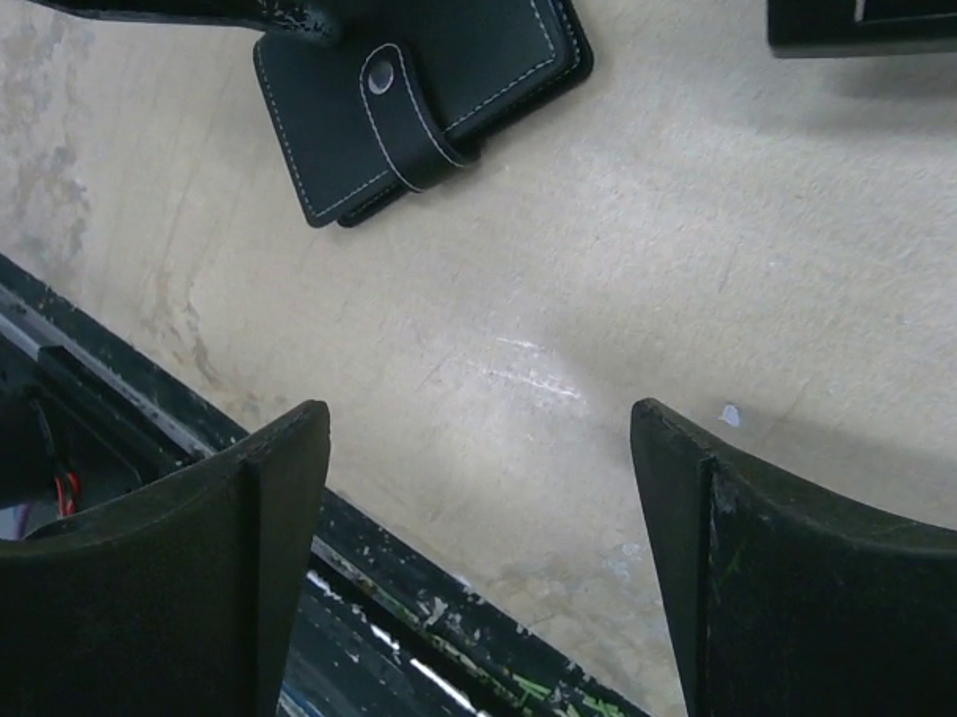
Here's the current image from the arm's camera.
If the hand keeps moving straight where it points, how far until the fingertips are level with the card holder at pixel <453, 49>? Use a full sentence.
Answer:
Moving straight along its axis, the tool tip reaches the level of the card holder at pixel <453, 49> after 0.090 m.
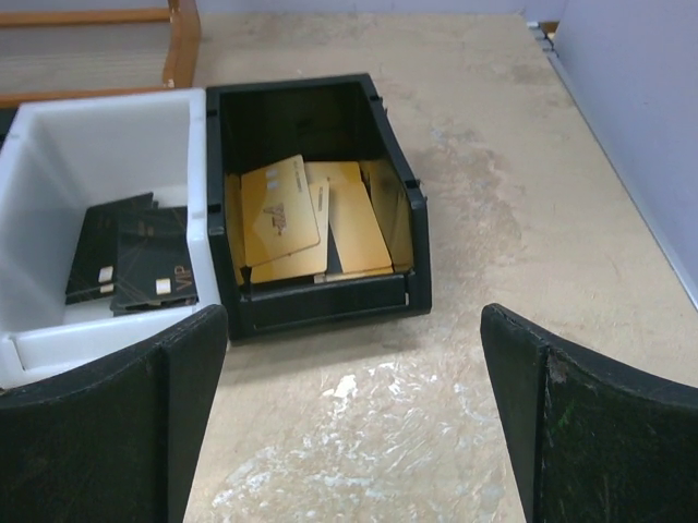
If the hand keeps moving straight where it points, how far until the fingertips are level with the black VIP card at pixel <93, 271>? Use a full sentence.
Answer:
Moving straight along its axis, the tool tip reaches the level of the black VIP card at pixel <93, 271> after 0.100 m.
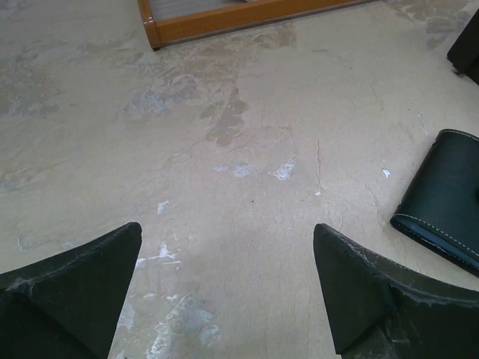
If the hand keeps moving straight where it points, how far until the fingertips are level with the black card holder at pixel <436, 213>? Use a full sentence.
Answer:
Moving straight along its axis, the tool tip reaches the level of the black card holder at pixel <436, 213> after 0.040 m.
